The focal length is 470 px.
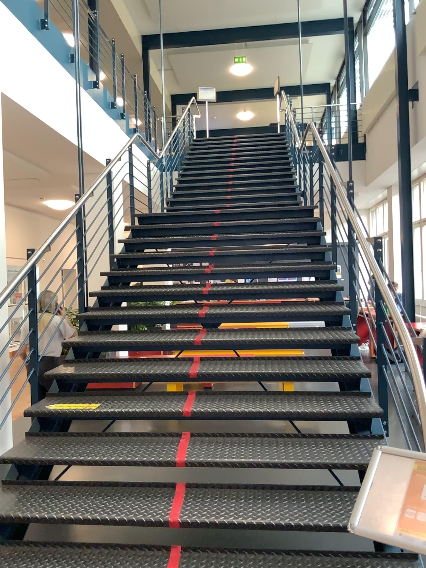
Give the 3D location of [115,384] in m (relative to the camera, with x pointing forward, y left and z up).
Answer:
(3.24, 0.66, -0.73)

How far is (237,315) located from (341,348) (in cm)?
85

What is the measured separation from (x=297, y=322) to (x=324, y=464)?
130 cm

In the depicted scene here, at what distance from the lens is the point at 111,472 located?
255 cm

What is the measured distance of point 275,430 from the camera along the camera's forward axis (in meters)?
2.79

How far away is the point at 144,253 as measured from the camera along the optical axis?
15.4 feet

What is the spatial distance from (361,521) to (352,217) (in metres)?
2.18

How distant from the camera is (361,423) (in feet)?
9.00

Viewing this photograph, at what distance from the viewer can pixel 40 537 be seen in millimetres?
2338

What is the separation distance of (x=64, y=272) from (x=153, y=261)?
1.08m

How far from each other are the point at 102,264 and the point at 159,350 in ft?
4.32

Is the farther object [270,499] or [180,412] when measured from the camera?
[180,412]

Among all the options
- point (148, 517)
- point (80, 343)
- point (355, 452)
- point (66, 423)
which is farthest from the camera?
point (80, 343)

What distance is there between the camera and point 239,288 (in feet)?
13.5

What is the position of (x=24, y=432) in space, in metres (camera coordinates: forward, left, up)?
(2.94, 1.17, -0.97)

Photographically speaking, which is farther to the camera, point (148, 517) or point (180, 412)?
point (180, 412)

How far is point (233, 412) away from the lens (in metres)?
2.95

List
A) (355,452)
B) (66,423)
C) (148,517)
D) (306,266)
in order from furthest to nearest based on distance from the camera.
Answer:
(306,266)
(66,423)
(355,452)
(148,517)

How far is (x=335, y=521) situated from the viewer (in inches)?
83.4

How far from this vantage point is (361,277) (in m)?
3.69

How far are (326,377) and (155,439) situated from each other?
1.19 metres

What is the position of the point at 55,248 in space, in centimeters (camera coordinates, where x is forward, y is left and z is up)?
(353, 117, 22)
